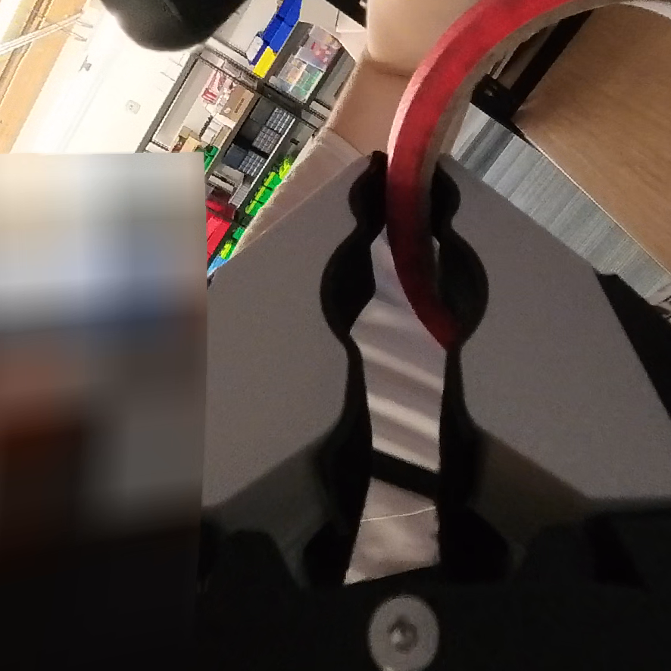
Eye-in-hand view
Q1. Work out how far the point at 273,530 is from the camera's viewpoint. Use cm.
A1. The depth is 7.4 cm.

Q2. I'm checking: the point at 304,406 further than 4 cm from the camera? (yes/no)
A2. yes

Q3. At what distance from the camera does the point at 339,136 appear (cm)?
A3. Estimated at 43.9 cm.

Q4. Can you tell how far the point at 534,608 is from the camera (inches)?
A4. 2.2 in or so.

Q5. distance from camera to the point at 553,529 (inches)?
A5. 2.5 in, roughly.

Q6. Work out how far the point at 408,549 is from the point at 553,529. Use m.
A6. Somewhere around 0.312 m.

